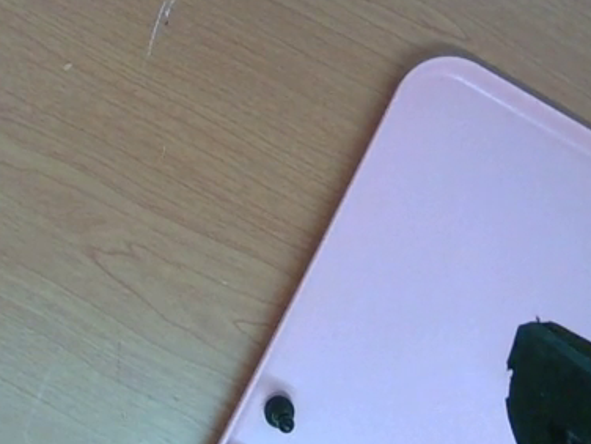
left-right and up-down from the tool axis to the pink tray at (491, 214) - 14.9 cm to the right and 11.1 cm down.
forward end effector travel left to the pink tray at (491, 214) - 22.4 cm.
